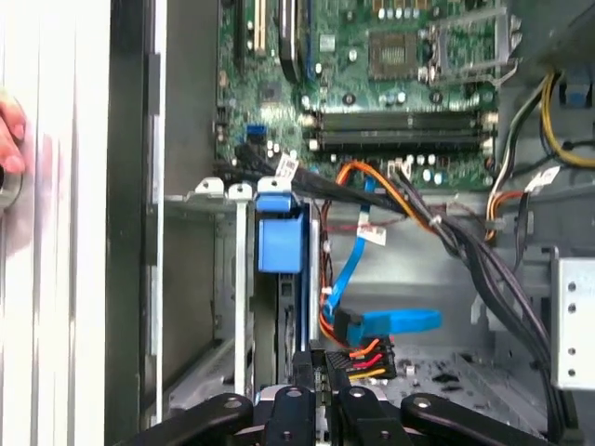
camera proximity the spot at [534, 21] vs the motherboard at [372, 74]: spot at [534, 21]
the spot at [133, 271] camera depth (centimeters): 18
